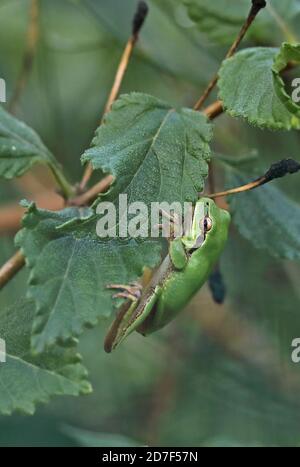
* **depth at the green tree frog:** 33.9 cm
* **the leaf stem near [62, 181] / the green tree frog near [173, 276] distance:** 4.0 cm
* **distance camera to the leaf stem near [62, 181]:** 35.6 cm
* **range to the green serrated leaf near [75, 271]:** 30.5 cm
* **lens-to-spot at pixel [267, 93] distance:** 32.4 cm
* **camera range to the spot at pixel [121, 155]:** 32.2 cm
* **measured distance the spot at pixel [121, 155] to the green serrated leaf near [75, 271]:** 3.3 cm
